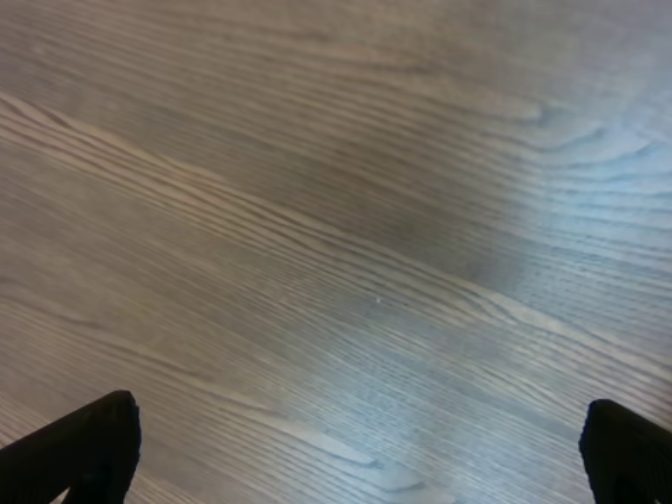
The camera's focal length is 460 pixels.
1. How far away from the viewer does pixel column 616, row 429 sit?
0.080 meters
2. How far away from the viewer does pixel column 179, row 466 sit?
0.416 meters
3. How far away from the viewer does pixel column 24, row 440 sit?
0.073 meters
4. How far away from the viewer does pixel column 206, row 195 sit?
0.358 meters
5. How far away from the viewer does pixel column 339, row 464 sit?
0.366 meters
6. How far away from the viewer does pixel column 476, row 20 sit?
0.279 meters
